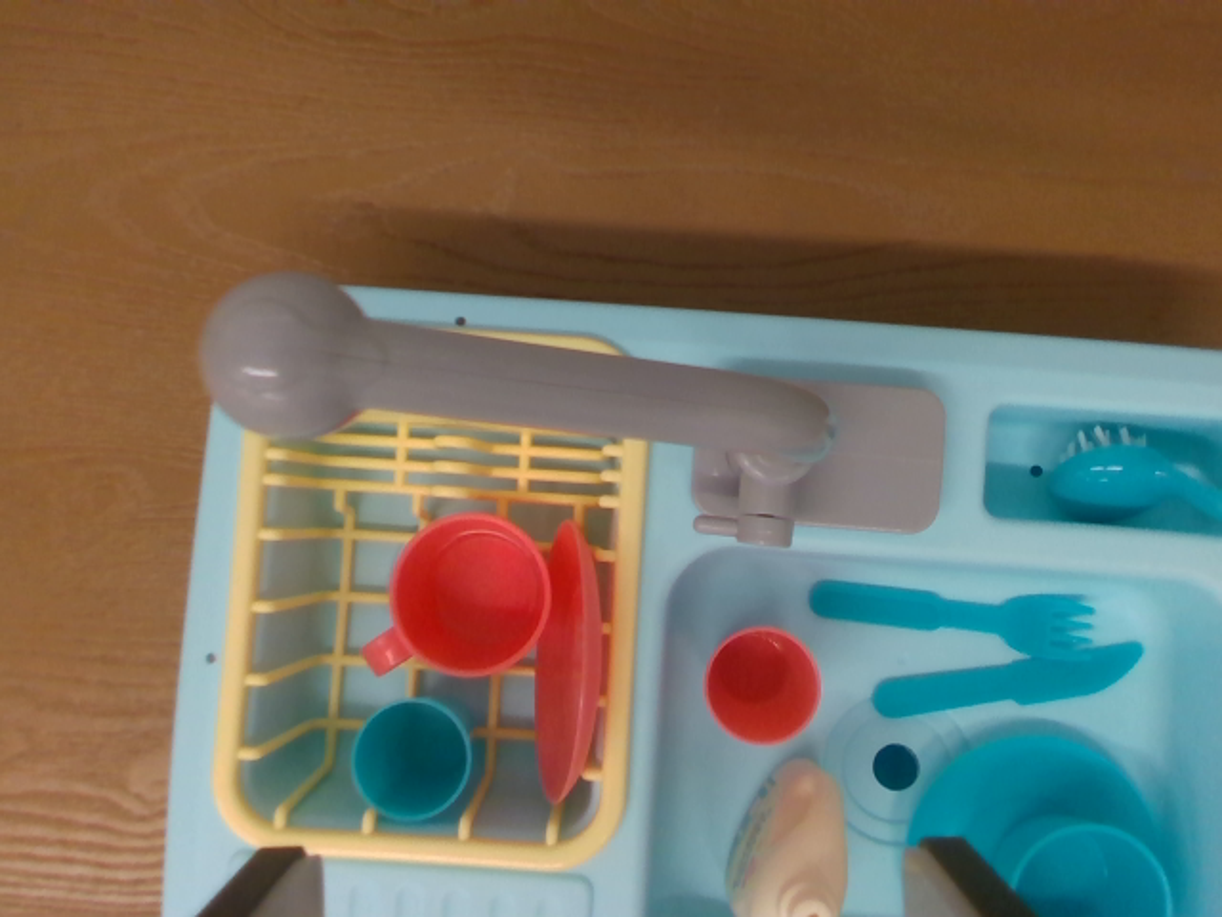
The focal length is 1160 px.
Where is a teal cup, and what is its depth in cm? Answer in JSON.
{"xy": [411, 759], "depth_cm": 44.3}
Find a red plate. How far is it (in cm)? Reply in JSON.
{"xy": [568, 660], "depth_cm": 40.6}
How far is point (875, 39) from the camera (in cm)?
51.9
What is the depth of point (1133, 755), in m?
0.460
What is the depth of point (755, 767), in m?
0.463
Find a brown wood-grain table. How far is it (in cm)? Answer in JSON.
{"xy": [573, 134], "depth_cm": 52.0}
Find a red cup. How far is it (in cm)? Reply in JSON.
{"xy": [468, 593], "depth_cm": 45.8}
